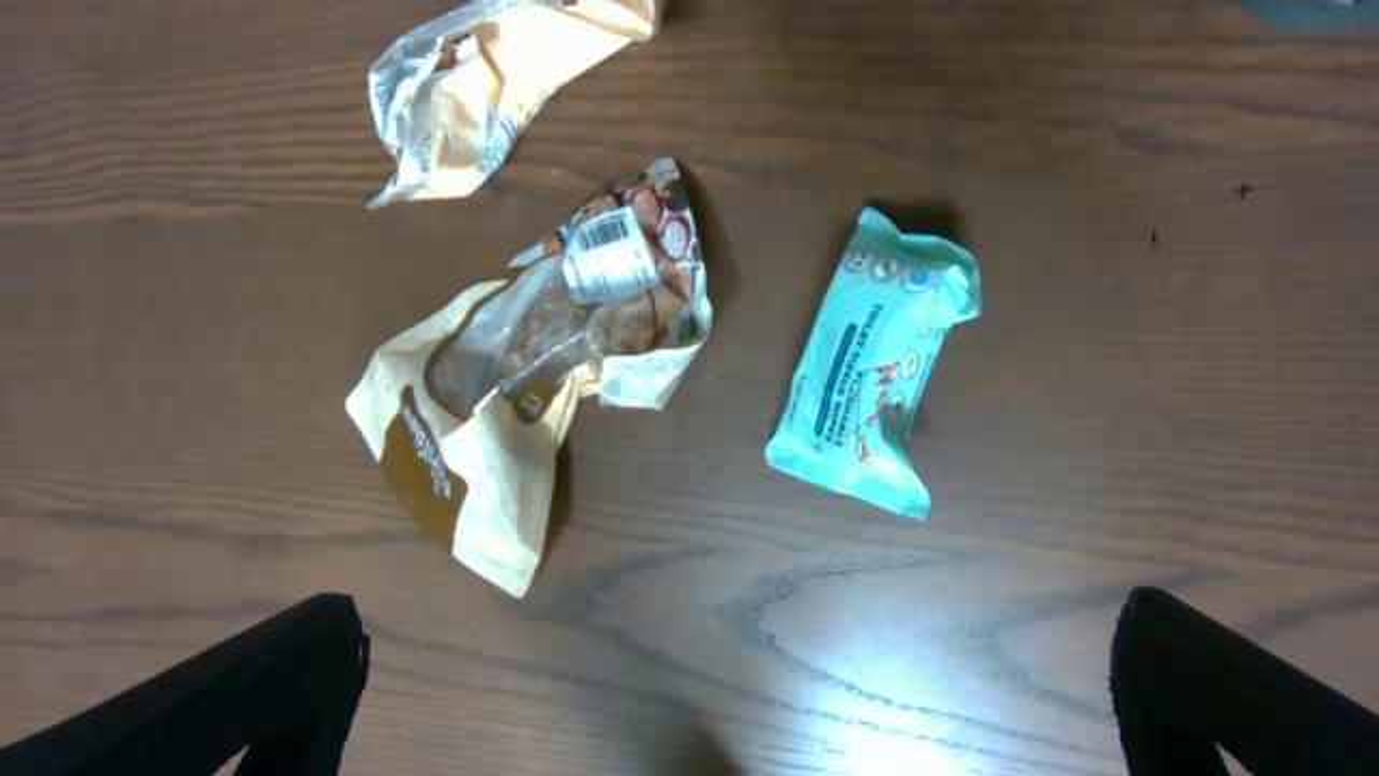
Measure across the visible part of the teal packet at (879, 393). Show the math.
Real size ≈ 11.3 cm
Edges: (842, 492), (939, 238)
Apparent size = √((939 - 842)² + (492 - 238)²) = 272 px
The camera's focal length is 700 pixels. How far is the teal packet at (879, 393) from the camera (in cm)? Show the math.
Distance = focal length · real size / apparent size = 700 · 11.3 / 272 = 29.1 cm
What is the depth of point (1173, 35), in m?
0.30
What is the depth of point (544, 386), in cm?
33.8
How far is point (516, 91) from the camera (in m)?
0.35
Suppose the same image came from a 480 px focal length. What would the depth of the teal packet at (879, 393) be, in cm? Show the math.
Distance = focal length · real size / apparent size = 480 · 11.3 / 272 = 19.9 cm
